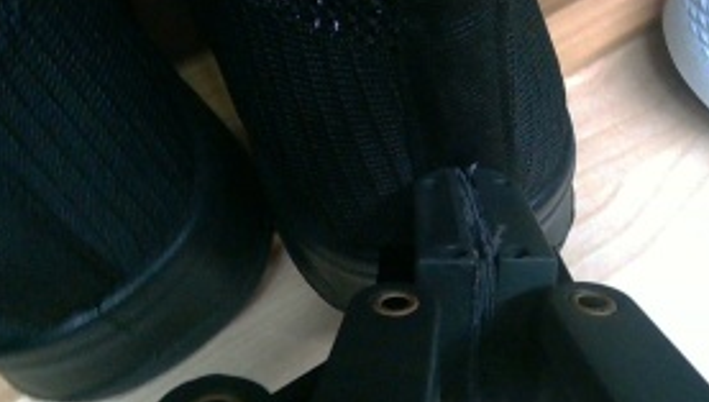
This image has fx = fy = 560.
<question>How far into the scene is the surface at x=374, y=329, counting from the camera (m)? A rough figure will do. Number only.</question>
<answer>0.07</answer>
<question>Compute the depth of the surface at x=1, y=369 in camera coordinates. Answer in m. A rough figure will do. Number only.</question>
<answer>0.13</answer>
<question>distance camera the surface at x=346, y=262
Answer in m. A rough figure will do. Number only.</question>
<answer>0.12</answer>
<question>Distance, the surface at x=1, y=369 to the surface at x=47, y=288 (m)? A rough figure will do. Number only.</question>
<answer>0.03</answer>
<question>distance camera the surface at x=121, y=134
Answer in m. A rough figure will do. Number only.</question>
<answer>0.11</answer>
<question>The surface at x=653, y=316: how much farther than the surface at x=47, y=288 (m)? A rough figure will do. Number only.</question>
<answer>0.05</answer>
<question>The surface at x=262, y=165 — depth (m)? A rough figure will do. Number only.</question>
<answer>0.15</answer>
